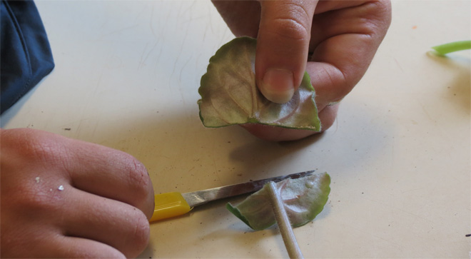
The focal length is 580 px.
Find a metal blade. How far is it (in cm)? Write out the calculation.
Pixel: (235, 190)
Endpoints: (186, 200), (313, 171)
Apparent size = √((313 − 186)² + (200 − 171)²) = 130 px
Physical size ≈ 6.4 cm
Distance = focal length × physical size / apparent size = 580 × 6.4 / 130 = 28.6 cm
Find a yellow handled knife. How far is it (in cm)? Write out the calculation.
Pixel: (208, 195)
Endpoints: (153, 210), (313, 171)
Apparent size = √((313 − 153)² + (210 − 171)²) = 165 px
Physical size ≈ 8.0 cm
Distance = focal length × physical size / apparent size = 580 × 8.0 / 165 = 28.1 cm
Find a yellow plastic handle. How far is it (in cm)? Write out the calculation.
Pixel: (169, 206)
Endpoints: (153, 210), (186, 202)
Apparent size = √((186 − 153)² + (210 − 202)²) = 34 px
Physical size ≈ 1.6 cm
Distance = focal length × physical size / apparent size = 580 × 1.6 / 34 = 27.3 cm
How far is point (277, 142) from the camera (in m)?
0.323
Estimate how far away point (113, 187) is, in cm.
25.6
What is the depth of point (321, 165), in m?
0.313
